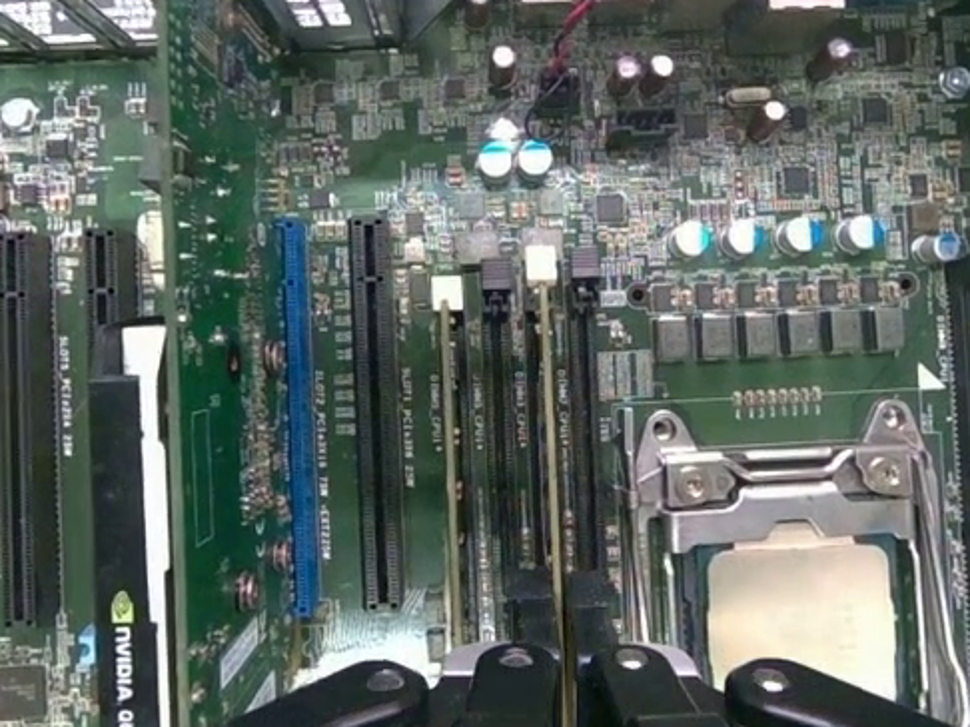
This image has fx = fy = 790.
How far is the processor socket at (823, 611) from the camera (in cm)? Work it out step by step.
True size: about 4.3 cm
Edge pixels: (709, 611), (893, 611)
Apparent size = 893 - 709 = 184 px
Distance = focal length * true size / apparent size = 790 * 4.3 / 184 = 18.5 cm
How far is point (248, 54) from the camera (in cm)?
15.8
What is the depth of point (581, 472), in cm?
18.6
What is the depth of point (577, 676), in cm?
12.3
